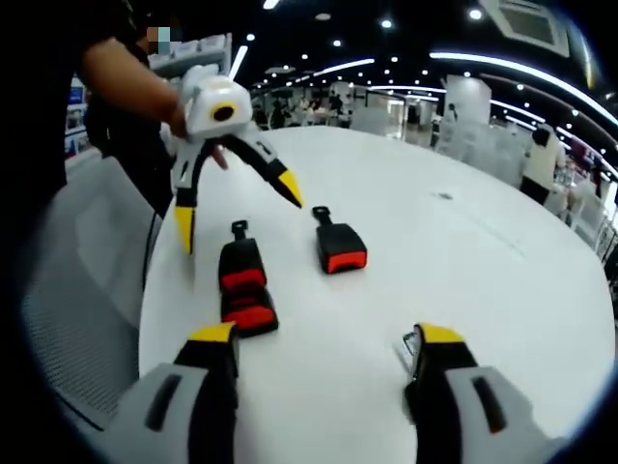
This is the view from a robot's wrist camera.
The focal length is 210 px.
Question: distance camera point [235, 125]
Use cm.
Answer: 18.7

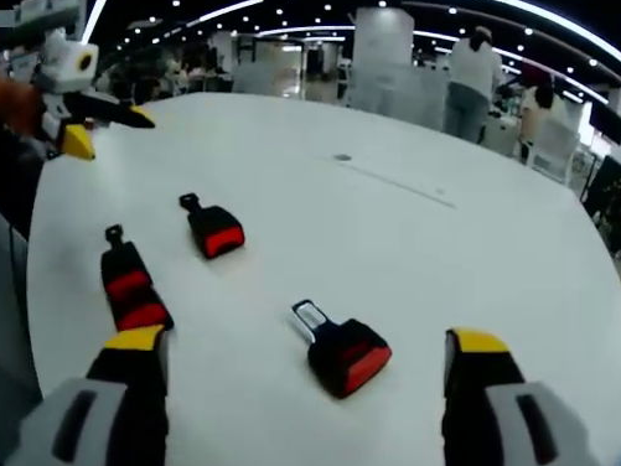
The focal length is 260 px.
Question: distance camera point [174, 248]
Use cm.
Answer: 27.0

